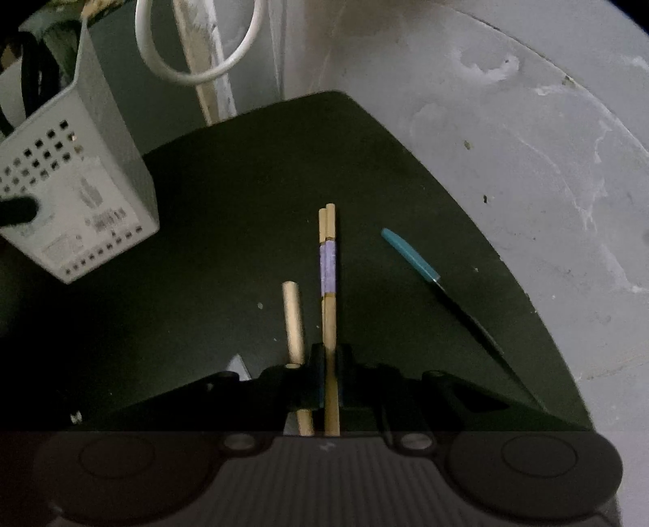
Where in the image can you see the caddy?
[77,202]

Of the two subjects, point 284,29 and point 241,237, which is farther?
point 284,29

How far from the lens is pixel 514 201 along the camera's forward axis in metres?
0.17

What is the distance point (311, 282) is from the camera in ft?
0.63

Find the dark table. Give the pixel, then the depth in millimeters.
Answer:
[243,194], 222 millimeters

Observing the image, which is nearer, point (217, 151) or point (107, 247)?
point (107, 247)

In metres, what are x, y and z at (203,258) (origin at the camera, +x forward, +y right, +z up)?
(0.198, -0.089, 0.018)

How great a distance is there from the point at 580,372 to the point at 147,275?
1.065ft

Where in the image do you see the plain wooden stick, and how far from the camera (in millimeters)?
(292, 320), 178 millimeters

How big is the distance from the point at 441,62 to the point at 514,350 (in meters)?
0.21

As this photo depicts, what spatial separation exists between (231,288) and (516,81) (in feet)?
0.72

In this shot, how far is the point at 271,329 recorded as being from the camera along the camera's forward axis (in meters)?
0.18

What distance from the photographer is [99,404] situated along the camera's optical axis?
15.1cm

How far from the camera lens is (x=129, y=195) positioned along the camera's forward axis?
0.16 meters

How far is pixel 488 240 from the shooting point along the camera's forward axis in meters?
0.21

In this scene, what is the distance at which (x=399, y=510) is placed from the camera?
0.121ft

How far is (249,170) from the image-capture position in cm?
23.4

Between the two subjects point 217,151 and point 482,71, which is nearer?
point 482,71

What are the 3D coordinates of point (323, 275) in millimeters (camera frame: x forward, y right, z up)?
(188, -4, 6)

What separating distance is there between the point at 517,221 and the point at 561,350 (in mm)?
100
